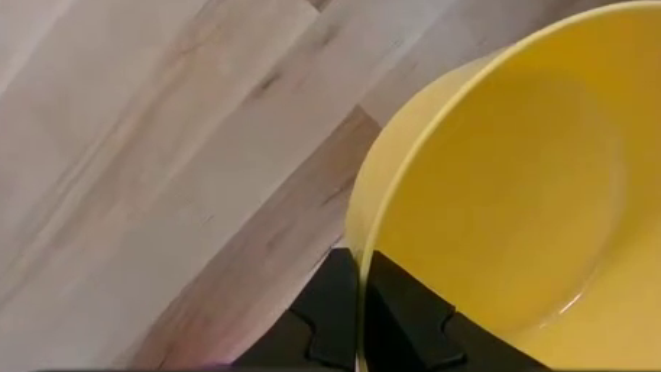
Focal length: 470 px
Estimate the distance from the camera to the bowl at 569,191. [millimeters]
148mm

Do you think the spot at pixel 116,297 or the spot at pixel 501,93 is closer to the camera?
The spot at pixel 501,93

Depth ordering question: the spot at pixel 596,301 in front of the spot at pixel 143,336 relative to the camera?
Yes

distance camera the spot at pixel 512,170
[millimeters]
140mm

